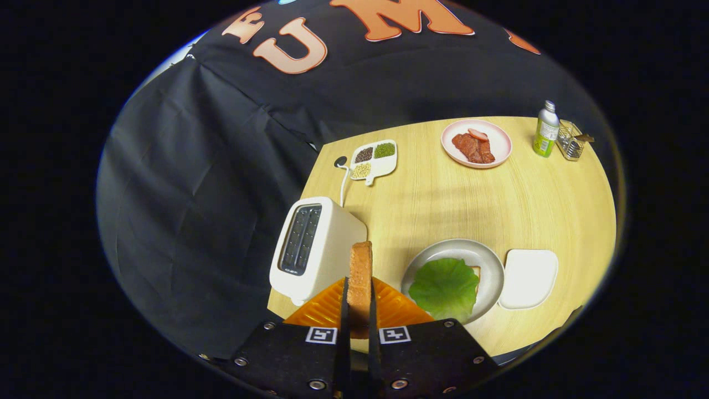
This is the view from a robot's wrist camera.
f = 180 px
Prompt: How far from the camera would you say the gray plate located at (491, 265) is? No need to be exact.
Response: ~10 inches.

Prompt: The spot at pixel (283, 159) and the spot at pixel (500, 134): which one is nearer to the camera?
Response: The spot at pixel (500, 134).

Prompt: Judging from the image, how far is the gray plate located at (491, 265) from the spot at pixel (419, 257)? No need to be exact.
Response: ~6 inches.

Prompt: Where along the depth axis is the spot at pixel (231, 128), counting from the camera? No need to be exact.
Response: ~27 inches.

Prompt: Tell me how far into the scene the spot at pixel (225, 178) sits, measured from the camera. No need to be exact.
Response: ~28 inches.

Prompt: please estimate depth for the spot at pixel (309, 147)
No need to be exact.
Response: ~38 inches.

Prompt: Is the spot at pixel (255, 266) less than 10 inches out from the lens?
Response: No.

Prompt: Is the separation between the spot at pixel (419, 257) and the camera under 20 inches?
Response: Yes.

